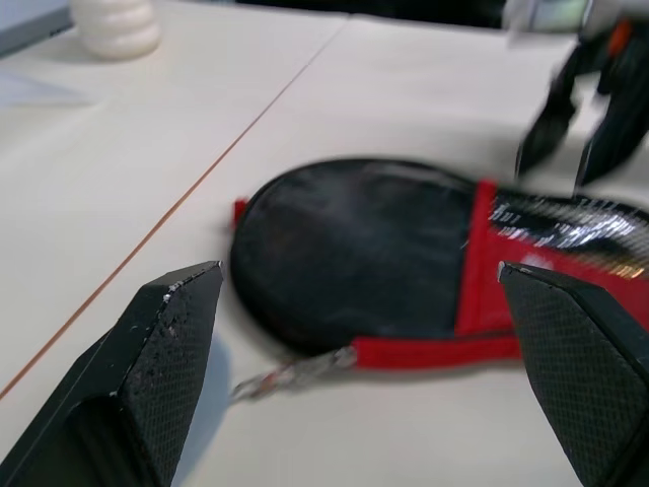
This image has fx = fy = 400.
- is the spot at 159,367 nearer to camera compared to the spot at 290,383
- yes
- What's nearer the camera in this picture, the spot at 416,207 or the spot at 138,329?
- the spot at 138,329
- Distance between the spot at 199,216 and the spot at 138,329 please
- approx. 23.8 cm
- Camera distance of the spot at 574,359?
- approx. 7.1 cm
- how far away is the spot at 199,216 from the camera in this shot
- approx. 29.2 cm
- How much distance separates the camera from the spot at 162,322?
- approx. 6.7 cm
